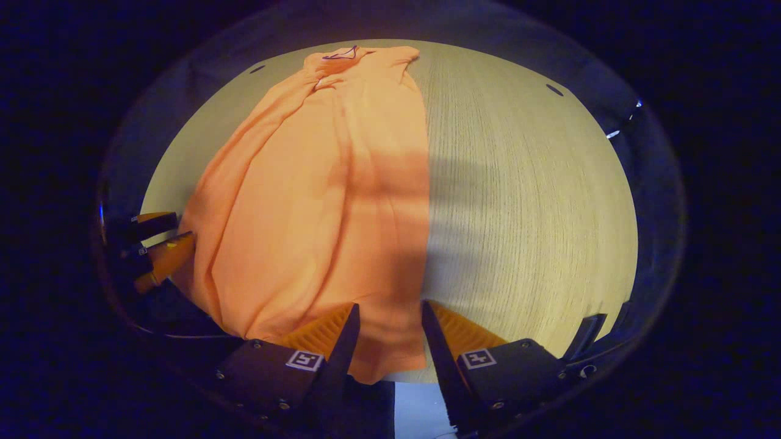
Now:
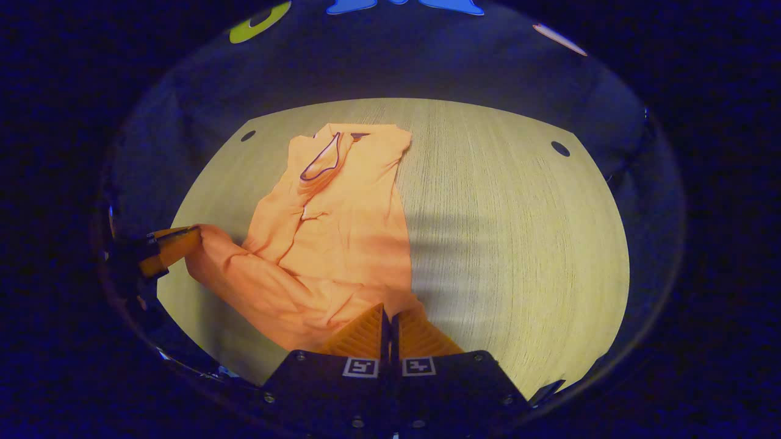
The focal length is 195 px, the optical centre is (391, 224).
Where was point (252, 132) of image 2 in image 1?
[260, 67]
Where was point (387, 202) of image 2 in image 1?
[400, 81]
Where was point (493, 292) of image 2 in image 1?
[516, 152]
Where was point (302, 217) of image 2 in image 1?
[314, 87]
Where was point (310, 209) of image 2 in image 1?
[323, 82]
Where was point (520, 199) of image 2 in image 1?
[522, 102]
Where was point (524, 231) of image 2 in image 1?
[531, 120]
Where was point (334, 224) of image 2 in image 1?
[346, 90]
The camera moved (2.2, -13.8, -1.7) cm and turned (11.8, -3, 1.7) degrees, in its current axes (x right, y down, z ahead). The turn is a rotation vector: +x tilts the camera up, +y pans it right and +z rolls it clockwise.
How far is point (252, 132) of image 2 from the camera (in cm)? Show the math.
In image 1: (260, 67)
Lens distortion: too large to triangulate
Depth by eye ~ 44.3 cm
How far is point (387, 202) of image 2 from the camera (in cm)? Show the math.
In image 1: (400, 81)
Lens distortion: too large to triangulate
Depth by eye ~ 24.6 cm
